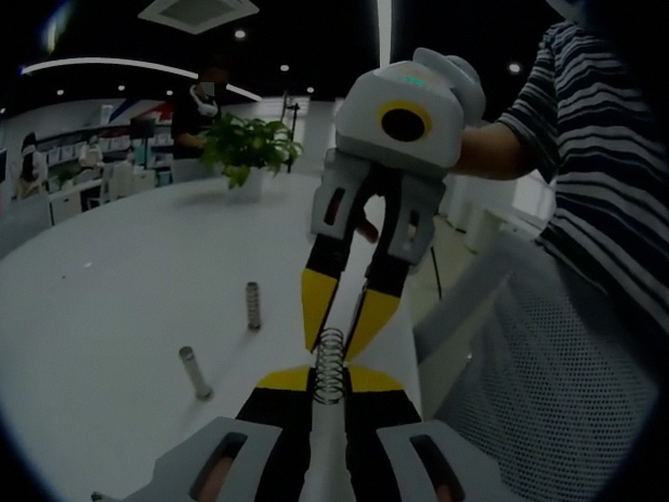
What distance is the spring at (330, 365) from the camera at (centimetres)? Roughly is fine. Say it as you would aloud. twelve centimetres
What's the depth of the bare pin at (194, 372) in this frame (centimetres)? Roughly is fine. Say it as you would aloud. thirteen centimetres
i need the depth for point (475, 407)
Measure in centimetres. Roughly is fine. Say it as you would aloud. fifteen centimetres
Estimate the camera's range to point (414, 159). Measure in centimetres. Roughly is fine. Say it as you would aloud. thirteen centimetres
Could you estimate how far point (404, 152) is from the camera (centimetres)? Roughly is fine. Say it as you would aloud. twelve centimetres
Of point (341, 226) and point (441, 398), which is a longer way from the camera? point (441, 398)
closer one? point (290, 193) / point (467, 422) point (467, 422)
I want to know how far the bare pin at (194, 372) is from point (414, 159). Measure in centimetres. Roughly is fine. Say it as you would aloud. twenty-one centimetres
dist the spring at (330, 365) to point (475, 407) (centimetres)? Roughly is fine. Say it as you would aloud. seventeen centimetres
